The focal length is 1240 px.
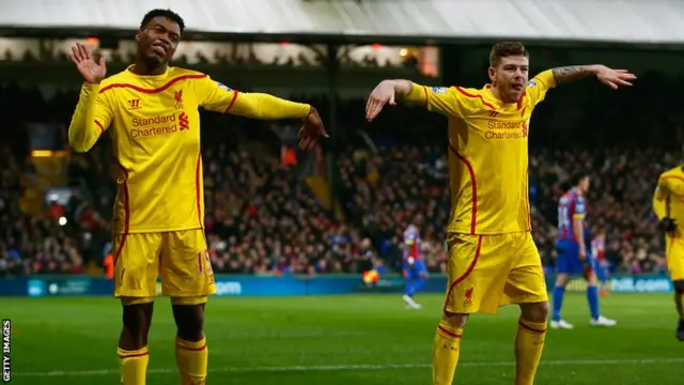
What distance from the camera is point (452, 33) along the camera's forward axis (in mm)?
29406

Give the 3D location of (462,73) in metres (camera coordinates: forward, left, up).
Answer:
(36.81, -3.56, 3.53)

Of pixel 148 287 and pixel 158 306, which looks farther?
pixel 158 306

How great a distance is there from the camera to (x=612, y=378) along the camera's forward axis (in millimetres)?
11031

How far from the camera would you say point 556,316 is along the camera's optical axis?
56.4ft

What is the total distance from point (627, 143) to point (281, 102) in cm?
3430

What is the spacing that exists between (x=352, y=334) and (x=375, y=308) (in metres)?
7.39

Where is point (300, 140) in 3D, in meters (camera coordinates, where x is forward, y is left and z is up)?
(7.84, 0.26, 0.33)

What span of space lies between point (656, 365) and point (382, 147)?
26778mm

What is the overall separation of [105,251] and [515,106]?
25177 millimetres

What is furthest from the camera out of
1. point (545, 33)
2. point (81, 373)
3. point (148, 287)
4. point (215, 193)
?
point (215, 193)

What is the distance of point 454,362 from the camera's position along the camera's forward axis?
8352mm

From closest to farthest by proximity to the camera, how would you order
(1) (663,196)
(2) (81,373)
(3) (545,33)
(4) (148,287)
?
1. (4) (148,287)
2. (2) (81,373)
3. (1) (663,196)
4. (3) (545,33)

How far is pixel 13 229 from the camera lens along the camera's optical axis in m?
33.0

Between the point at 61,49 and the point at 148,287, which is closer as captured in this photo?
the point at 148,287

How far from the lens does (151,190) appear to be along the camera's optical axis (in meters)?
7.41

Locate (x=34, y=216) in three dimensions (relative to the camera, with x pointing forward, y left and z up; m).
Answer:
(34.19, 8.45, -0.66)

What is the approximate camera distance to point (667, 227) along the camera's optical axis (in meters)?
13.7

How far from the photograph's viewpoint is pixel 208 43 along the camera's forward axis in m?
35.4

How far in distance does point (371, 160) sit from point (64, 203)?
372 inches

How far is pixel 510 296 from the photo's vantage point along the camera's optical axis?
8.39 m

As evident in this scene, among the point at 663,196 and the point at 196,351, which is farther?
the point at 663,196

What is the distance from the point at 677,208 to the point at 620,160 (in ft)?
86.7
